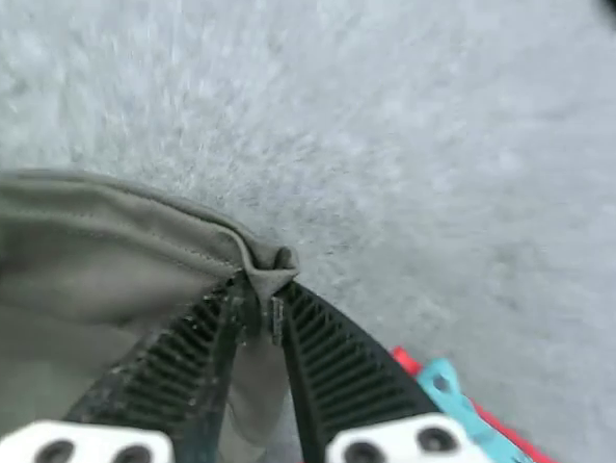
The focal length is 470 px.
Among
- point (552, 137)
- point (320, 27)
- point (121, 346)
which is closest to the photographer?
point (121, 346)

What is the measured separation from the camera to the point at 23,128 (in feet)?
0.777

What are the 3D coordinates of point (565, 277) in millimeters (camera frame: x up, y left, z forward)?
(-30, -168, 315)

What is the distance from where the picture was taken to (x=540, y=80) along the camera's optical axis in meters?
0.301

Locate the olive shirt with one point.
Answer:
(82,260)

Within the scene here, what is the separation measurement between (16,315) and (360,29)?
233 mm

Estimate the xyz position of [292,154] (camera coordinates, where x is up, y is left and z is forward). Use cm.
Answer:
(4.4, 0.9, 26.8)

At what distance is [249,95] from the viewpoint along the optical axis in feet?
0.853

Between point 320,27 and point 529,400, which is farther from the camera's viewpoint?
point 529,400

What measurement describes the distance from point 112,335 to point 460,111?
0.231m

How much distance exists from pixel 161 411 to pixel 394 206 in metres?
0.220

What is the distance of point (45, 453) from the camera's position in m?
0.072

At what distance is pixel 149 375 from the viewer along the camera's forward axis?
0.091m

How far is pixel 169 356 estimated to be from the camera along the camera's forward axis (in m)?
0.097

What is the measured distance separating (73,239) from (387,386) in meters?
0.158

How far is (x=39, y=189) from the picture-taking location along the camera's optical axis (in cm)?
18.7

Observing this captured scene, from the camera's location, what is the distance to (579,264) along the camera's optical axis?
317 millimetres

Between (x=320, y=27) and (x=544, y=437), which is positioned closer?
(x=320, y=27)
